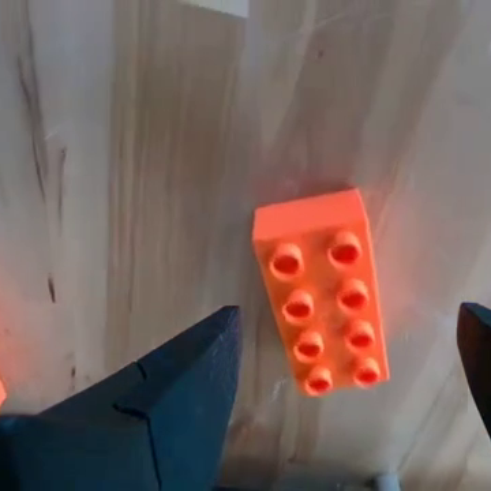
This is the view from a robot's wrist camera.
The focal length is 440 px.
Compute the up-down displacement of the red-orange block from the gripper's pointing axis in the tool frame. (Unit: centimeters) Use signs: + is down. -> -0.3
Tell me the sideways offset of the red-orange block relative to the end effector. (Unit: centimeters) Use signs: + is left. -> +0.9
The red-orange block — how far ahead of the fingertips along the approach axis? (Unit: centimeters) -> 1.1
